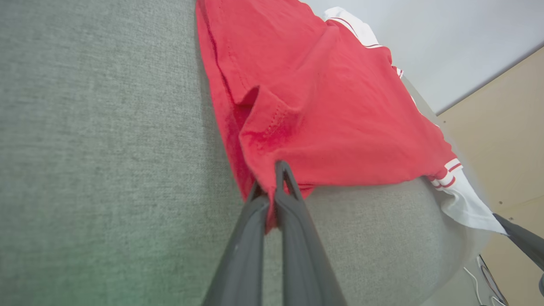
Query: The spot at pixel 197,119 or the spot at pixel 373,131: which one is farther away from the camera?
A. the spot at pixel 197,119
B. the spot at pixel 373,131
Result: B
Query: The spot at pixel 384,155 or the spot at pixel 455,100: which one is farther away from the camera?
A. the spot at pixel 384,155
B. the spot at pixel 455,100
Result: B
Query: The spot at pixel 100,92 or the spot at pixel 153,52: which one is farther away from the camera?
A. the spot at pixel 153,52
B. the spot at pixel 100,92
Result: A
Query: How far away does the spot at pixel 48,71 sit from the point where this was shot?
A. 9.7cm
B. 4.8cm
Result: A
